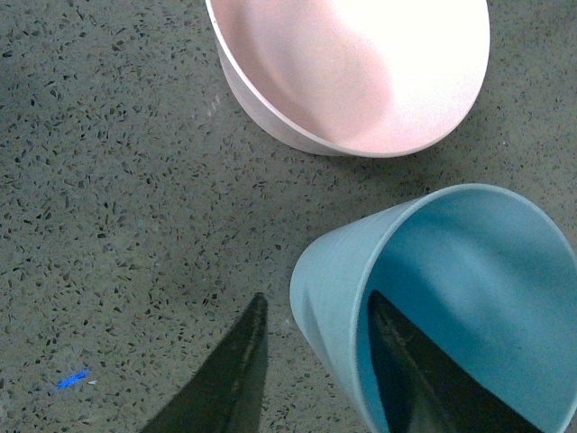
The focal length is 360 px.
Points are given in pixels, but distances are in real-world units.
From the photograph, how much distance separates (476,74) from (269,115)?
3.56 inches

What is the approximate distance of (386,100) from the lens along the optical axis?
17.1cm

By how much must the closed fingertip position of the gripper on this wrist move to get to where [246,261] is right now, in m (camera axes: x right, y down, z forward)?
(-0.026, -0.005, 0.054)

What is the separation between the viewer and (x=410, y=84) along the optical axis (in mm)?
168

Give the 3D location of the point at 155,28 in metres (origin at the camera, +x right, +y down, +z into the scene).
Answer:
(-0.056, -0.081, 0.150)

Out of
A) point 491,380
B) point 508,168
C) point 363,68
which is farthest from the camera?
point 508,168

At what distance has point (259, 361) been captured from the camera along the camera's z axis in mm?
80

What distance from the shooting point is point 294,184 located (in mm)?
165

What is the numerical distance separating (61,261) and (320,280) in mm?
96

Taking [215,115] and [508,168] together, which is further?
[508,168]

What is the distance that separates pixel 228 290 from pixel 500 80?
203mm

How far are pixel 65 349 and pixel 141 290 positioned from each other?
0.107ft

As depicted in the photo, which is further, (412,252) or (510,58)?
(510,58)

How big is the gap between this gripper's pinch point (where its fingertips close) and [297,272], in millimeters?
49

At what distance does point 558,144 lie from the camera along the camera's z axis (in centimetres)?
22.9

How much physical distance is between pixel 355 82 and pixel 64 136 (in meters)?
0.130

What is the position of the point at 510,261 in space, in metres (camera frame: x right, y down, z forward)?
(0.073, 0.013, 0.117)

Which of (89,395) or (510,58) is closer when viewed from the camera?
(89,395)

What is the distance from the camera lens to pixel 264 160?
0.161 metres

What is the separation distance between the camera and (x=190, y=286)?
0.146 metres

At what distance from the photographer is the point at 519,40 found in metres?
0.226

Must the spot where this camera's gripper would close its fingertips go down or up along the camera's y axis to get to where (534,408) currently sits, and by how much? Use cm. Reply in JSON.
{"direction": "down", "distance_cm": 3.1}

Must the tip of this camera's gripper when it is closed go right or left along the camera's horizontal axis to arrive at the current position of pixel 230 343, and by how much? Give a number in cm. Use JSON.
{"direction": "left", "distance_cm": 2.0}

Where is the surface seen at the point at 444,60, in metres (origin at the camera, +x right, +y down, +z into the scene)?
(0.070, -0.072, 0.160)

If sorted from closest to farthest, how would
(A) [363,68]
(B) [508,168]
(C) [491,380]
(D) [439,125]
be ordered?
(C) [491,380] → (D) [439,125] → (A) [363,68] → (B) [508,168]

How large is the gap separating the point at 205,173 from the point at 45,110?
2.48 inches

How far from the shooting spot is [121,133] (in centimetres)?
14.2
